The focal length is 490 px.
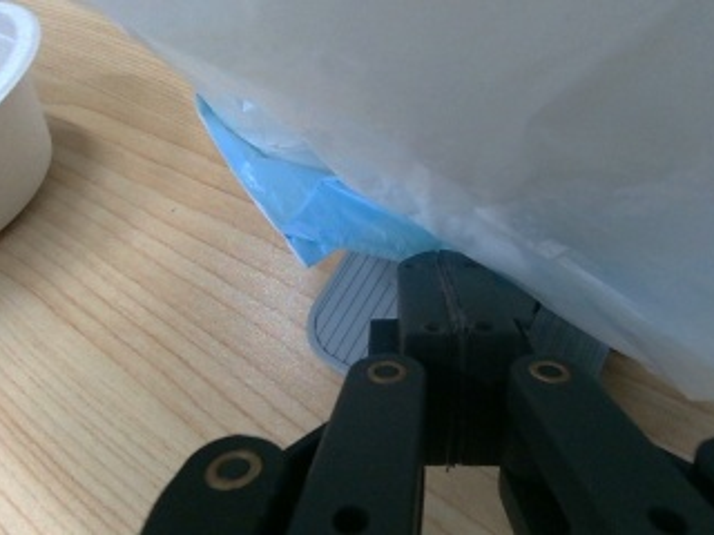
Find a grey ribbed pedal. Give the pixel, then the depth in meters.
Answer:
(355, 304), 0.119 meters

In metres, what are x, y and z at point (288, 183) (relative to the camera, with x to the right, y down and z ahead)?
(-0.015, -0.019, 0.112)

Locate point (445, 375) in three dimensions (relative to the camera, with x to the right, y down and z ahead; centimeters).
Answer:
(1.4, 1.7, 7.7)

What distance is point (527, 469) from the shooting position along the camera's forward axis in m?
0.07

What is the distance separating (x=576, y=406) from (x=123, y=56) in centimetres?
27.0

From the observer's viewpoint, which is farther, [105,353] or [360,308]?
[105,353]

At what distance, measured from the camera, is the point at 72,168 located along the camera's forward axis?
0.671 feet

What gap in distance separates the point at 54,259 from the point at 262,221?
75 millimetres

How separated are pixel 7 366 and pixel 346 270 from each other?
107mm

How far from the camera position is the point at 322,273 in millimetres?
146

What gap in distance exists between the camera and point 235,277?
0.15 m

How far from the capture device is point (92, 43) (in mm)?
268

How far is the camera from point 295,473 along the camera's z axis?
6.2 cm

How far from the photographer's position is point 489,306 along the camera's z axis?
8.3 centimetres

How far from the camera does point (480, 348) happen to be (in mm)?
76

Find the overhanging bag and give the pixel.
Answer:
[550,134]

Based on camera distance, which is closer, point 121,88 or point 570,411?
point 570,411

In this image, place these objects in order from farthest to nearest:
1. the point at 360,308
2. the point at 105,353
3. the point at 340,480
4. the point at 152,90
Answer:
the point at 152,90 > the point at 105,353 > the point at 360,308 > the point at 340,480

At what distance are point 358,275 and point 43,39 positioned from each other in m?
0.27
